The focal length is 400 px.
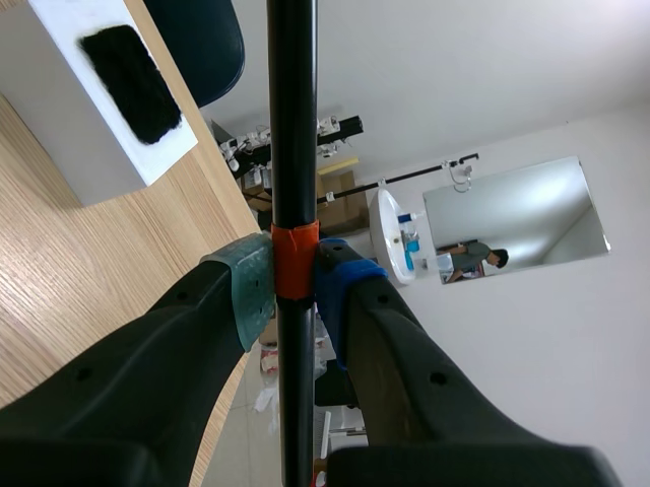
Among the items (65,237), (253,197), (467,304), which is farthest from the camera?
(467,304)

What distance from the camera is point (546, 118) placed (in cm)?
234.7

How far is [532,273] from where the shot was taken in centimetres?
238.5

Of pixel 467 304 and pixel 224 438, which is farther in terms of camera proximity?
pixel 467 304

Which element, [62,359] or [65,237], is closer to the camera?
[62,359]

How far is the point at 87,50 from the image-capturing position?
314 millimetres

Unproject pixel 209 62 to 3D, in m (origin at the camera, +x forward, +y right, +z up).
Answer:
(0.608, -0.188, 0.276)

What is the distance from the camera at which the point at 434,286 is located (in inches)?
100.63

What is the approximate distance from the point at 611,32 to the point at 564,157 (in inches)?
31.84

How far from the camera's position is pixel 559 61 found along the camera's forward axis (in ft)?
6.176

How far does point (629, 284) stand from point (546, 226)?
53.3cm

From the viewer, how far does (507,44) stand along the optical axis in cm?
174.0

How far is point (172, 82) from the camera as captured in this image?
1.819ft

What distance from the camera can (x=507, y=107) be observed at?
2.191 m

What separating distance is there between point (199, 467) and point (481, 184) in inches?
97.38

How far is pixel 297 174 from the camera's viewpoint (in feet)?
0.351

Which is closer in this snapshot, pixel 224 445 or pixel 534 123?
pixel 224 445

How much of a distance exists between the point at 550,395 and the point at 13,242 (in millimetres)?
2604

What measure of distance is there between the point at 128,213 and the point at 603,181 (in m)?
2.666

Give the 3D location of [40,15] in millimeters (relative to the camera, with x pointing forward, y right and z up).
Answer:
(283, -210, 163)

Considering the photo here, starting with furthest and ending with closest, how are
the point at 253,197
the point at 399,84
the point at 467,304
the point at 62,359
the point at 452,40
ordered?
the point at 467,304 > the point at 253,197 > the point at 399,84 > the point at 452,40 > the point at 62,359

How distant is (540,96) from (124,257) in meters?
2.340

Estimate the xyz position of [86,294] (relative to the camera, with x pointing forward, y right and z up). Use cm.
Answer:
(36.0, -22.4, -4.9)
